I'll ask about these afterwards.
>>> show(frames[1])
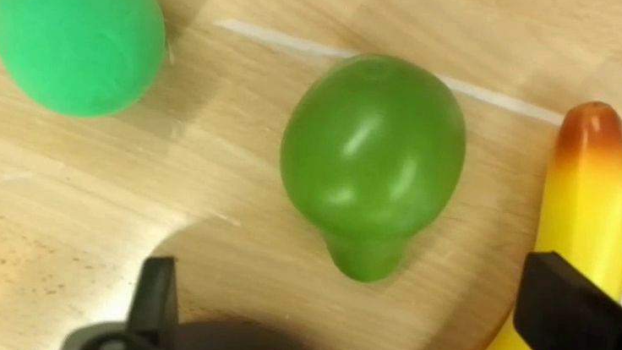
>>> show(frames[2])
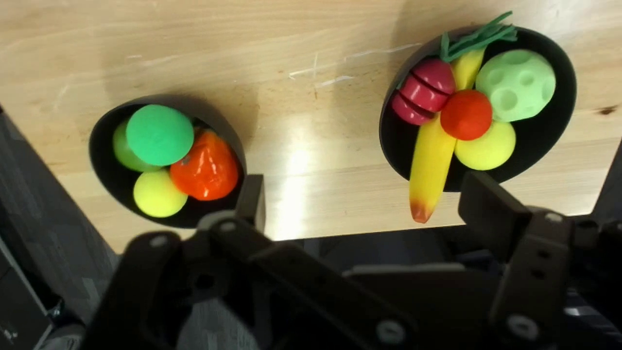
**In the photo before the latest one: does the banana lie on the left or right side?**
Right.

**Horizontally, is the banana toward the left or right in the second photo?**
Right.

